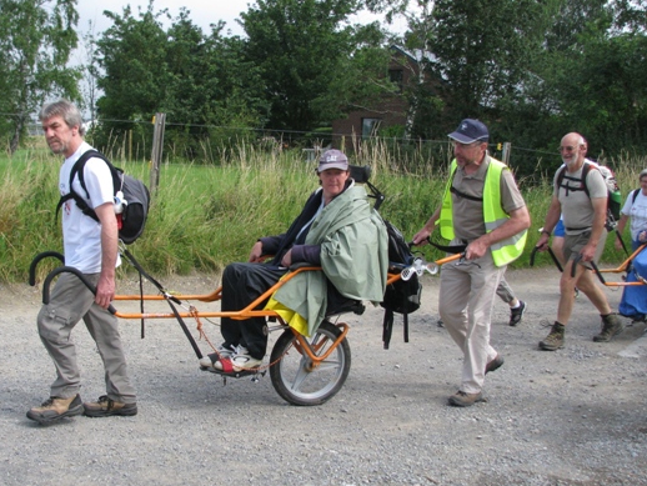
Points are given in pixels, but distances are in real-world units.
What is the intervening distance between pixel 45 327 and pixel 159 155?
5846 millimetres

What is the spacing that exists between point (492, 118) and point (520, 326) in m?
30.9

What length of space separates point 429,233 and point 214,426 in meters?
2.50

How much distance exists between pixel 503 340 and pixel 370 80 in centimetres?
3475

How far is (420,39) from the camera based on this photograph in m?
38.7

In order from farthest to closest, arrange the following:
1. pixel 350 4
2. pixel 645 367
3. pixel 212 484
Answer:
pixel 350 4, pixel 645 367, pixel 212 484

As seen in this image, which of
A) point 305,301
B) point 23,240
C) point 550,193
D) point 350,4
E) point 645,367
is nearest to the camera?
point 305,301

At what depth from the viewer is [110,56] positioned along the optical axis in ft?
171

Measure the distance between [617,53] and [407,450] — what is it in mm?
26791

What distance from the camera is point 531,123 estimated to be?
3572cm

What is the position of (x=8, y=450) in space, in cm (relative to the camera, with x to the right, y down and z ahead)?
(-177, 116, 424)

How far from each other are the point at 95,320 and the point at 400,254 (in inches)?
83.6

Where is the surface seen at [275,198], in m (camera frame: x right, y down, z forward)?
(-0.69, -0.64, 10.80)

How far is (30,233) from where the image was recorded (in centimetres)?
854

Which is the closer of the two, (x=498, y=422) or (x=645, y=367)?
(x=498, y=422)

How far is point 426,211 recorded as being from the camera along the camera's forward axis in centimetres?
1212

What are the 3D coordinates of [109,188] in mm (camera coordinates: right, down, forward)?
(-1263, -324, 4440)

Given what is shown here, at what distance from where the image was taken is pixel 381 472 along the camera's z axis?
4.26m

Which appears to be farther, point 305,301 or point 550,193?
point 550,193

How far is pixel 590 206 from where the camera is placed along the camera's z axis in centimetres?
723

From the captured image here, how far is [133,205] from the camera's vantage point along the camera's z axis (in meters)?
4.65

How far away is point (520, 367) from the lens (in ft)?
21.6
